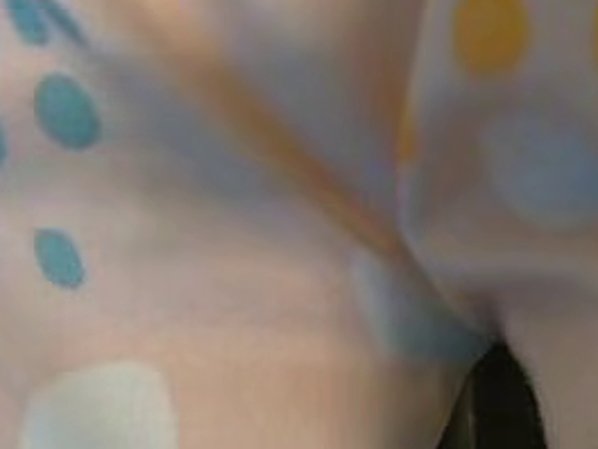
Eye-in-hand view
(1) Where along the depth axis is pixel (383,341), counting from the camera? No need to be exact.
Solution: 10 cm.
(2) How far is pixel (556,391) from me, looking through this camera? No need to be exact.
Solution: Estimated at 8 cm.
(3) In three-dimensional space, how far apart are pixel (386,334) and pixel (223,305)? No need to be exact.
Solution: Roughly 2 cm in a straight line.
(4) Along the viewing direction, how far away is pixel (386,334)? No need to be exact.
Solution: Its depth is about 10 cm.
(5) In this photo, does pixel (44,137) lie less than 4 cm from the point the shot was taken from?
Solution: nope
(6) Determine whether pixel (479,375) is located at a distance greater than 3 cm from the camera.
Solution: yep
